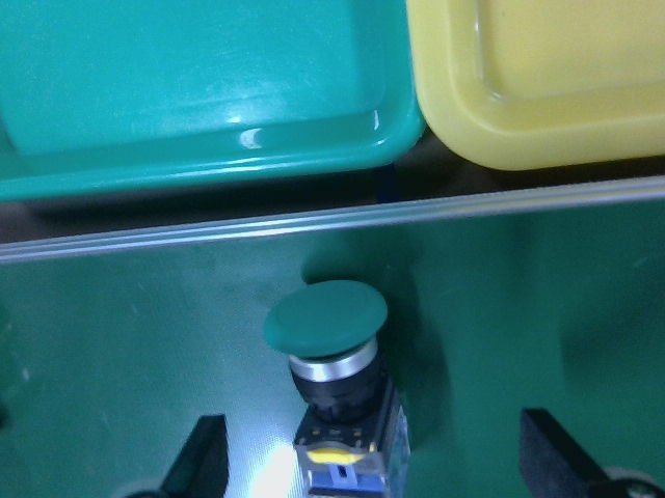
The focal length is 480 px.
[request] Does the green button at (330, 316) measure wider than 2.7 cm across? Reply YES or NO.
[reply] YES
[request] checking depth order, the green tray at (126, 93) or the green button at (330, 316) nearer the camera?
[reply] the green button
